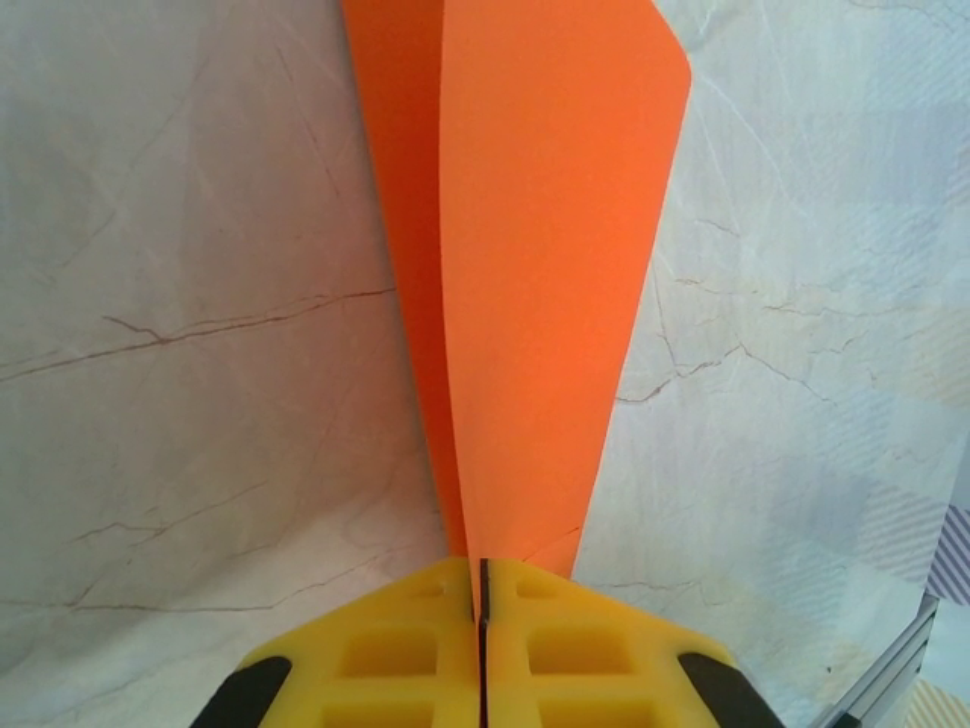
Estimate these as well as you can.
### Where in the image can you see the orange paper plane?
(531,258)

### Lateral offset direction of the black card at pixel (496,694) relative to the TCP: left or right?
The camera can't see the black card from here.

